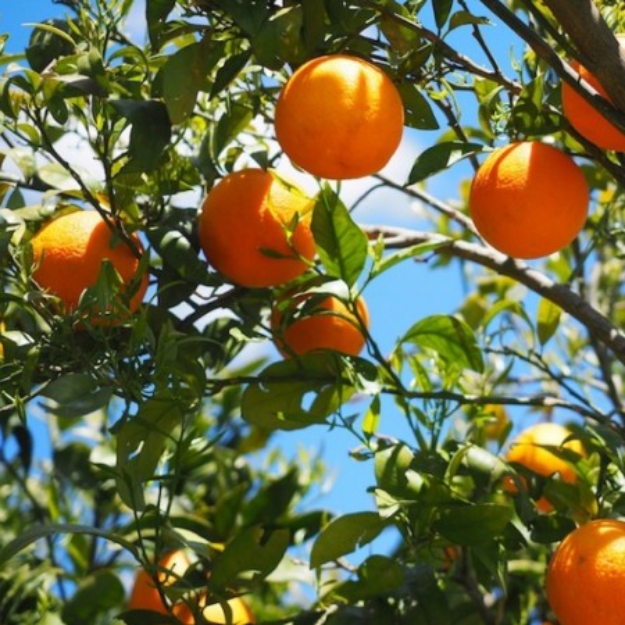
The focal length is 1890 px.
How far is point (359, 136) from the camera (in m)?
1.092
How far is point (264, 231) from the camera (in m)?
1.189
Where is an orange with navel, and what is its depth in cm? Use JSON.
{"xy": [339, 117], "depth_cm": 108.5}
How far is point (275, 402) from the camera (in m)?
1.234
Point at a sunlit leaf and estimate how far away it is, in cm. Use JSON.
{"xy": [446, 340], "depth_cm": 127.0}
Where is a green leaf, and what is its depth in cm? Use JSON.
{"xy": [295, 390], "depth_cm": 123.5}
